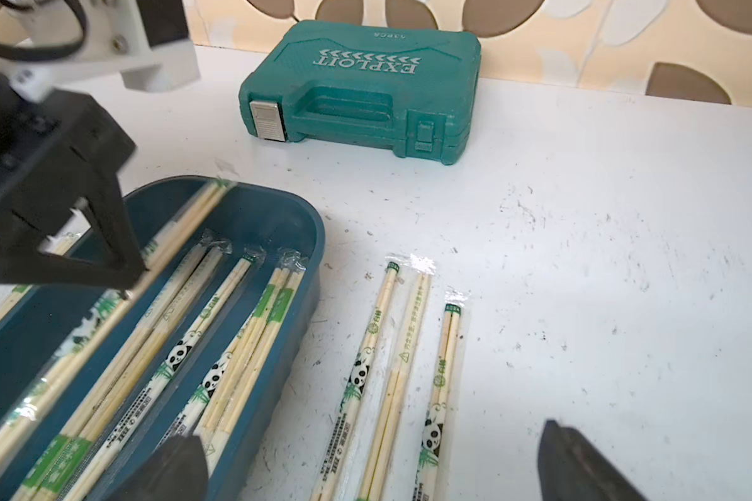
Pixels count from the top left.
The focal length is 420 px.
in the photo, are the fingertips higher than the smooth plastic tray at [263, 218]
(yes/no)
No.

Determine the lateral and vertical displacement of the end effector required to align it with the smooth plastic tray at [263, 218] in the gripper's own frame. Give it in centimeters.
It's 8.0 centimeters left and 5.9 centimeters down in the gripper's frame.

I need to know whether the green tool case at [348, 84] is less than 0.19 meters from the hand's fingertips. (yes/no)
No

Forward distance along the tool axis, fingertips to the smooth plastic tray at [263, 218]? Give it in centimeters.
Close to 23.6 centimeters.

